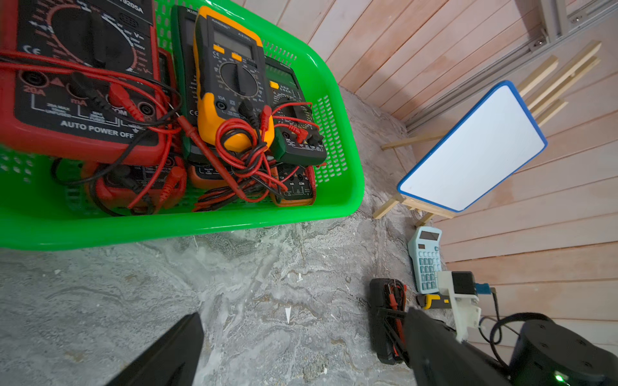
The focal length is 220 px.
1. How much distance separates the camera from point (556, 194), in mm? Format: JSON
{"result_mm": 502}
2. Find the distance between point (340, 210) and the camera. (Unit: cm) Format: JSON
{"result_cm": 27.5}
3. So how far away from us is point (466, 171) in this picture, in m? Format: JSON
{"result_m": 0.427}
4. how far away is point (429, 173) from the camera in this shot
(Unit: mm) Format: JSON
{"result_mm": 398}
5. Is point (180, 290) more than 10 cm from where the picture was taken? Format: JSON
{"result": true}
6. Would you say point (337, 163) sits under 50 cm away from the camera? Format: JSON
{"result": true}
